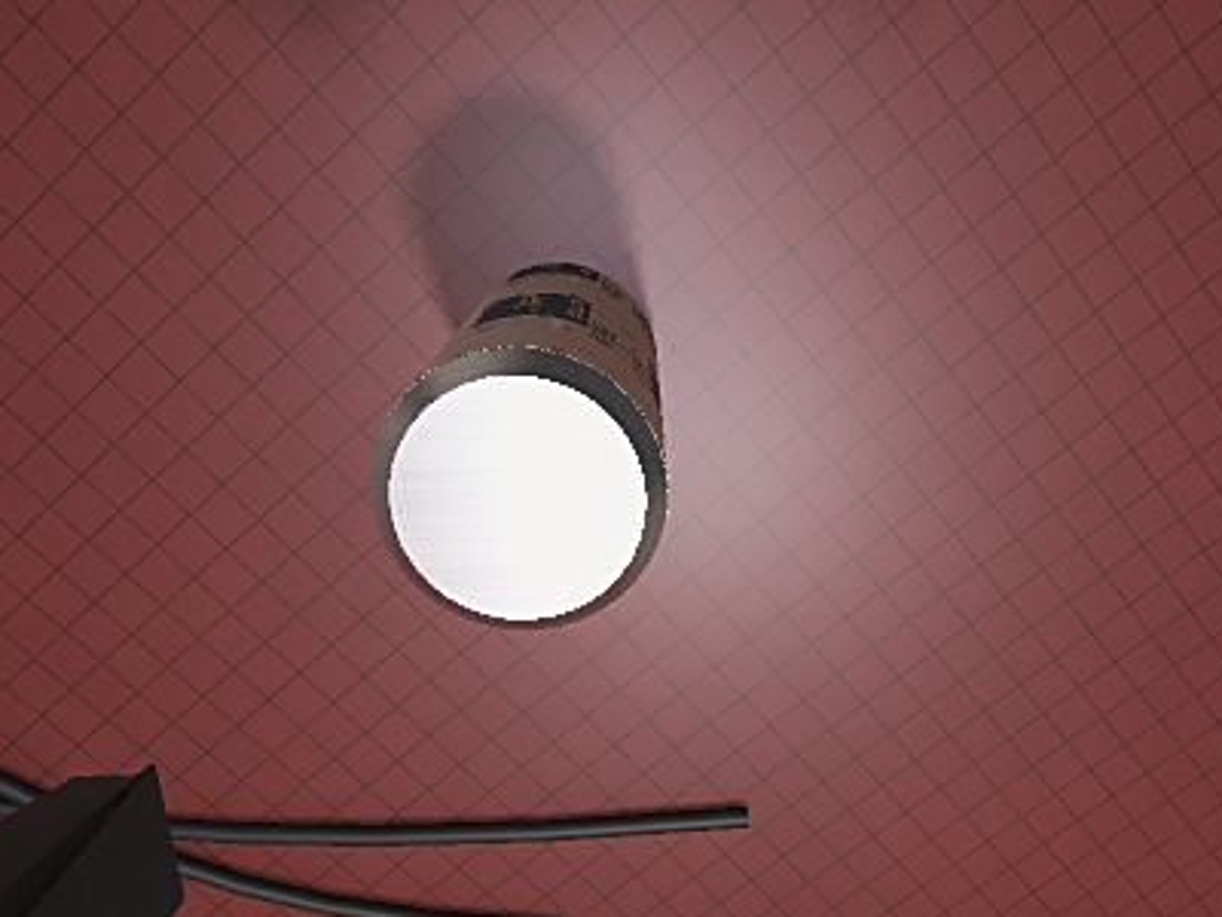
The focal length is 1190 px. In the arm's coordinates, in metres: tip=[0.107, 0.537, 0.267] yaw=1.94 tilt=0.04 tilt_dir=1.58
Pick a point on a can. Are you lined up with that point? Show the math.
Can: pixel (530, 453)
Where the gripper would land: (678, 334)
Error right in the image ≈ -0.031 m
Error up in the image ≈ 0.003 m
Image right, in the arm's axes = (cos(yaw), sin(yaw)) = (cos(1.94), sin(1.94)) = (-0.361, 0.933)
Image up, in the arm's axes = (-sin(yaw), cos(yaw)) = (-0.933, -0.361)
Move = error right * image right + error up * image up = -0.031 * (-0.361, 0.933) + 0.003 * (-0.933, -0.361) = (0.008, -0.030) m
New position = tip + move = (0.107, 0.537) + (0.008, -0.030) = (0.115, 0.507) m
Length of the move = sqrt(0.008^2 + (-0.030)^2) = 0.031 m
Lined up (within 0.02 m)? 0.031 >= 0.02, so no
